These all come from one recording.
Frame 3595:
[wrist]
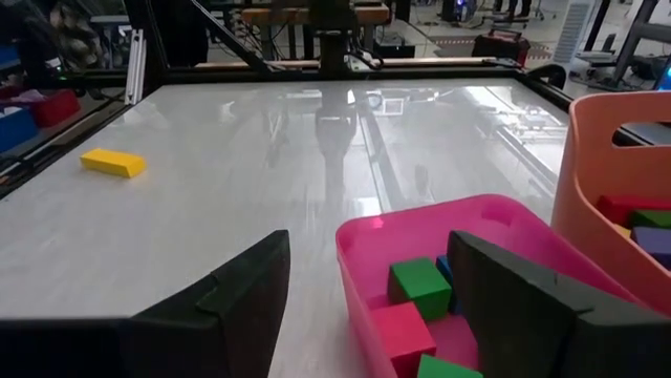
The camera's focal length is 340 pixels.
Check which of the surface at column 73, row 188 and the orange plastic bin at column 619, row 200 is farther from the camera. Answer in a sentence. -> When the surface at column 73, row 188 and the orange plastic bin at column 619, row 200 are compared by camera distance, the farther is the surface at column 73, row 188.
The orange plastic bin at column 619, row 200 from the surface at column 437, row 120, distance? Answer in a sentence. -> As the crow flies, the orange plastic bin at column 619, row 200 to the surface at column 437, row 120 is 10.8 inches.
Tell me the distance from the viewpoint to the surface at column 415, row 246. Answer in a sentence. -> Relative to the camera, the surface at column 415, row 246 sits at a depth of 9.1 inches.
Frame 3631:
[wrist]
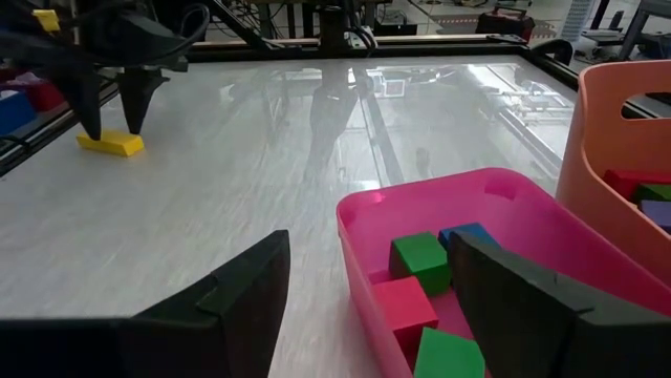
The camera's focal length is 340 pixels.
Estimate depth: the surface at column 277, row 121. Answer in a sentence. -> The z-distance from the camera to the surface at column 277, row 121 is 17.8 inches.
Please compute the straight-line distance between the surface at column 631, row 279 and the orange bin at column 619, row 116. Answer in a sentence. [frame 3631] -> The real-world distance between the surface at column 631, row 279 and the orange bin at column 619, row 116 is approximately 5.2 inches.
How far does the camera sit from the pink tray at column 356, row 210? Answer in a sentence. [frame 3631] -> From the look of it, the pink tray at column 356, row 210 is 8.1 inches from the camera.
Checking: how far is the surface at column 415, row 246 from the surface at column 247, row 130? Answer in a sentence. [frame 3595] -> The surface at column 415, row 246 and the surface at column 247, row 130 are 13.6 inches apart.
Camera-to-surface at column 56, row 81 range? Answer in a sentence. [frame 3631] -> The surface at column 56, row 81 appears at a camera distance of 13.1 inches.
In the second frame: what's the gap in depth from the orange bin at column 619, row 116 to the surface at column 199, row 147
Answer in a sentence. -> The depth of the surface at column 199, row 147 exceeds that of the orange bin at column 619, row 116 by 6.3 inches.
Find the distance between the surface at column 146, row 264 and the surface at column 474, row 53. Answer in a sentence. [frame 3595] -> Going straight from the surface at column 146, row 264 to the surface at column 474, row 53 covers 117.6 inches.
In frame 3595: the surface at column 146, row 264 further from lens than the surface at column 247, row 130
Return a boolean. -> false
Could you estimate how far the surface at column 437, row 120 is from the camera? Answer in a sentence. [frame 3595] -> The distance from the camera to the surface at column 437, row 120 is 20.0 inches.
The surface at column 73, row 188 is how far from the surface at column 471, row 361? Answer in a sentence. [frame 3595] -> The distance of the surface at column 471, row 361 from the surface at column 73, row 188 is about 16.7 inches.
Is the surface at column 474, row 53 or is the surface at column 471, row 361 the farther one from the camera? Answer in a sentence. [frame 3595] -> Comparing the surface at column 474, row 53 with the surface at column 471, row 361, the object at greater depth is the surface at column 474, row 53.
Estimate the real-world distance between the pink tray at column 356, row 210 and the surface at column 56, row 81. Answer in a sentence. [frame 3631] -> distance from the pink tray at column 356, row 210 to the surface at column 56, row 81 is roughly 13.0 inches
